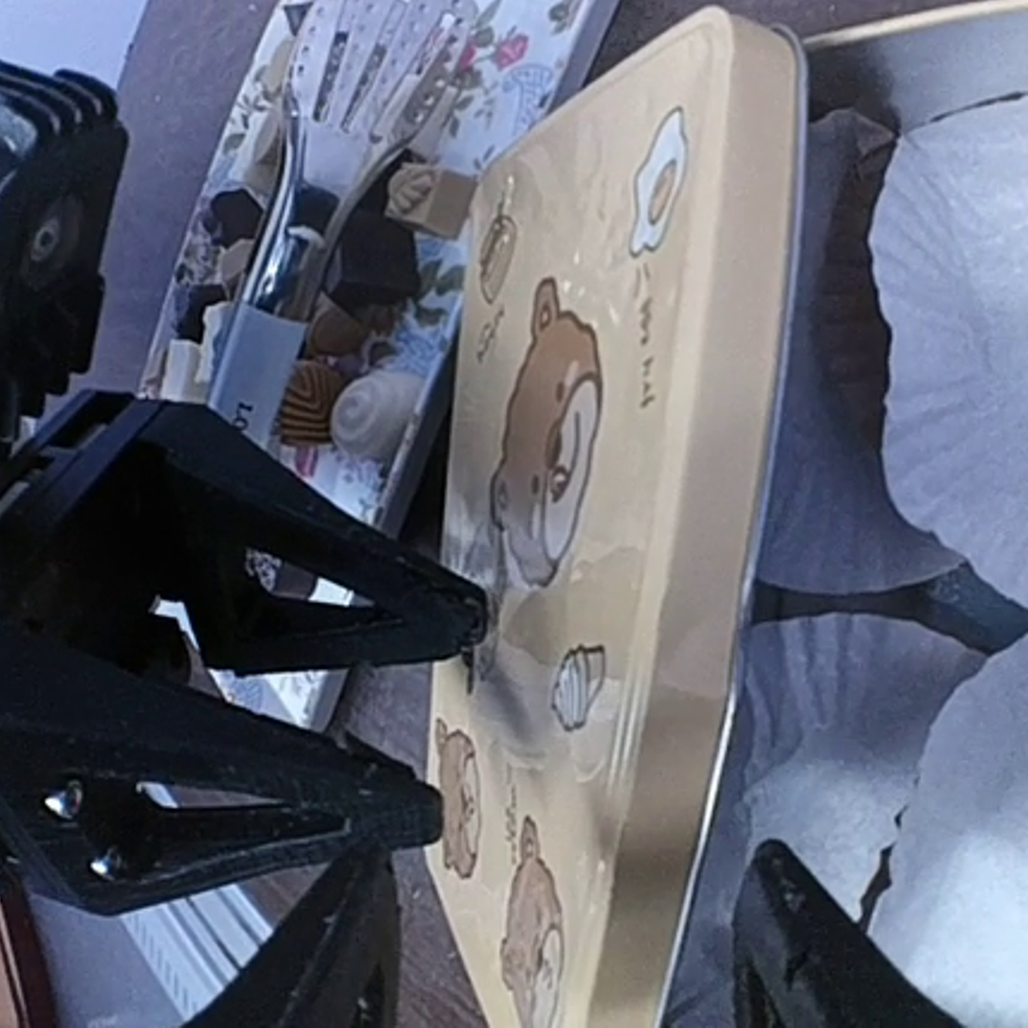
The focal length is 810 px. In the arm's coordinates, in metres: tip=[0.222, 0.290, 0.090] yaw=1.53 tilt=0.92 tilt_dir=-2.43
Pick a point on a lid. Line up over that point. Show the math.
Lid: at (625, 309)
Going straight down, the gripper lands at: (626, 859)
Error right in the picture ≈ -0.002 m
Error up in the picture ≈ 0.081 m
Picture right, in the arm's axes = (cos(yaw), sin(yaw)) = (cos(1.53), sin(1.53)) = (0.041, 0.999)
Picture up, in the arm's axes = (-sin(yaw), cos(yaw)) = (-0.999, 0.041)
Move = error right × picture right + error up × picture up = -0.002 × (0.041, 0.999) + 0.081 × (-0.999, 0.041) = (-0.081, 0.001) m
Goal = tip + move = (0.222, 0.290) + (-0.081, 0.001) = (0.141, 0.291) m
Distance to move = √((-0.081)² + 0.001²) = 0.081 m
Lined up before moving (within 0.02 m)? 0.081 ≥ 0.02, so no
